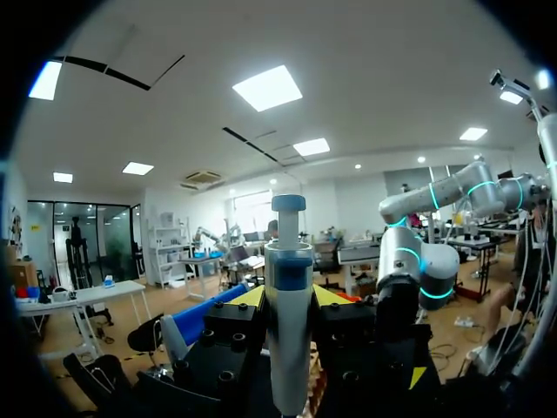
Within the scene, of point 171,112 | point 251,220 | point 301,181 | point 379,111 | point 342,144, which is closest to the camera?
point 171,112

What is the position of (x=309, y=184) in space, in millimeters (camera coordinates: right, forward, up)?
(673, 5676, 1058)

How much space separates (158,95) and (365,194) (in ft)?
17.595

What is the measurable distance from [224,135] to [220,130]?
6.65 inches

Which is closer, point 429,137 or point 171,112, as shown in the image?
point 171,112

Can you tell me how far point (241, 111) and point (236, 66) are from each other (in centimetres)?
77.3

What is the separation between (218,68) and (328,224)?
4869 mm

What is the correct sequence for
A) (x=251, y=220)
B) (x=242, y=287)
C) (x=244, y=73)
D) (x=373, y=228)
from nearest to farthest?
1. (x=242, y=287)
2. (x=244, y=73)
3. (x=373, y=228)
4. (x=251, y=220)

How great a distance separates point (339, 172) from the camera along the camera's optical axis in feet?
16.184

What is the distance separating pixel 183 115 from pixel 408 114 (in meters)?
3.228

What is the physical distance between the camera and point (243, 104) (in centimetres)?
185.7

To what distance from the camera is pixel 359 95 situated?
182.3 cm

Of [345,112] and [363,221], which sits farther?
[363,221]

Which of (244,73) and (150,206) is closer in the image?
(244,73)

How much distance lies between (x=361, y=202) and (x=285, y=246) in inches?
217.97

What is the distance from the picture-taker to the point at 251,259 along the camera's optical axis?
2635 mm

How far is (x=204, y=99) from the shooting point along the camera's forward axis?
1.608m

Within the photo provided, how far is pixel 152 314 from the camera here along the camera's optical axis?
6.645ft

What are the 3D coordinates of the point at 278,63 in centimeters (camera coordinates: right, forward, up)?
(-9.2, 128.4, 145.9)

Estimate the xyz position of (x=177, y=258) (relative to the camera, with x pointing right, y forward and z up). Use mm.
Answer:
(-2890, 4136, -1045)

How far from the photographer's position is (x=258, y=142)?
2.924 meters

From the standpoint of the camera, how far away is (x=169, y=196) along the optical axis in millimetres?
4397

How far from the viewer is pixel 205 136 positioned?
2383 mm
